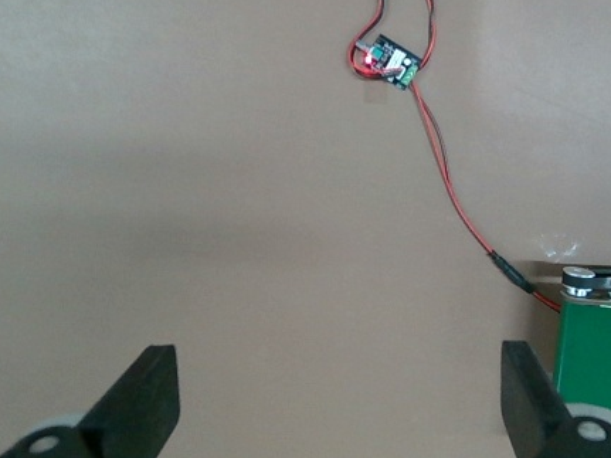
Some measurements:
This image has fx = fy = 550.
### Align with the small circuit board near (387, 61): left or right?
Right.

### Determine the vertical component, in the gripper camera image, of the small circuit board near (387, 61)'s offset from the gripper's pointing line.
Up 113 millimetres.

### How far is the small circuit board near (387, 61) beyond where the jaws currently end, along the gripper axis?
380 millimetres.

